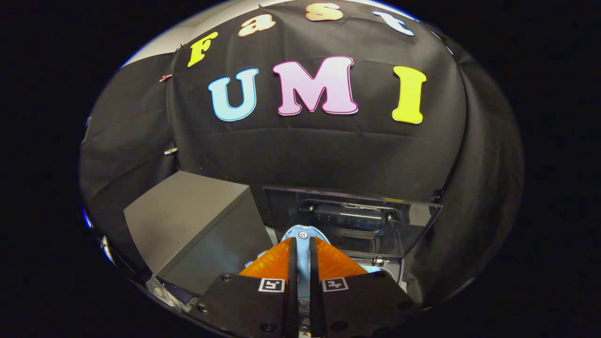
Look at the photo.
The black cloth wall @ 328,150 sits 67.3 cm from the camera.
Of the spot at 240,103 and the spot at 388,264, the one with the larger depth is the spot at 240,103.
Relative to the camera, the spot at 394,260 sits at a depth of 30.9 cm.
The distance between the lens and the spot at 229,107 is 66.1 cm.
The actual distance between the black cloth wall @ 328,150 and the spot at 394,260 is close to 55.9 cm.
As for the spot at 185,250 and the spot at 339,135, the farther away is the spot at 339,135.
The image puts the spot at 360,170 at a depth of 68.2 cm.
